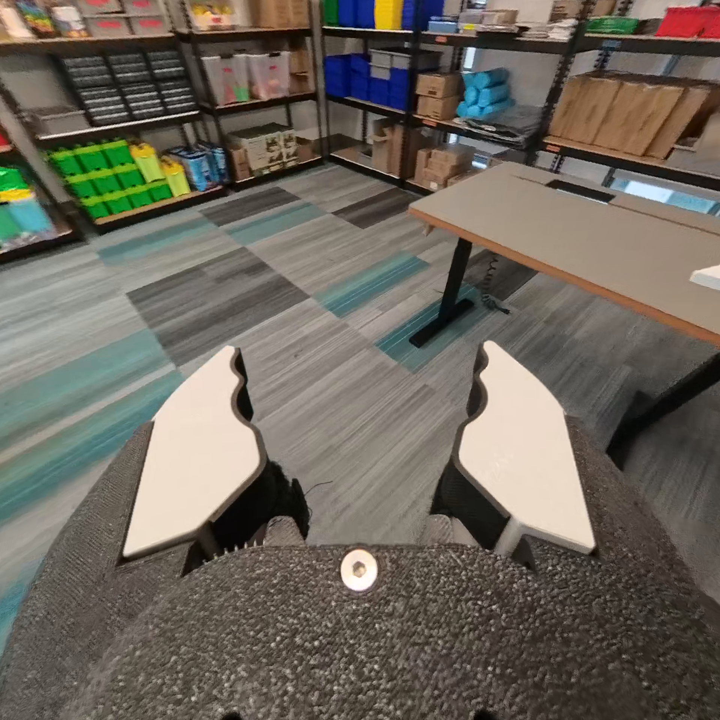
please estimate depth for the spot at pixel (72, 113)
approximately 86.1 inches

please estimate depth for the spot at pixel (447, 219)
approximately 43.6 inches

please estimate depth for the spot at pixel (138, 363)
approximately 66.9 inches

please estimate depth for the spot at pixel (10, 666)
approximately 1.7 inches

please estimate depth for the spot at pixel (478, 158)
approximately 126.0 inches

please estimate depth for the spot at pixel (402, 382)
approximately 63.4 inches

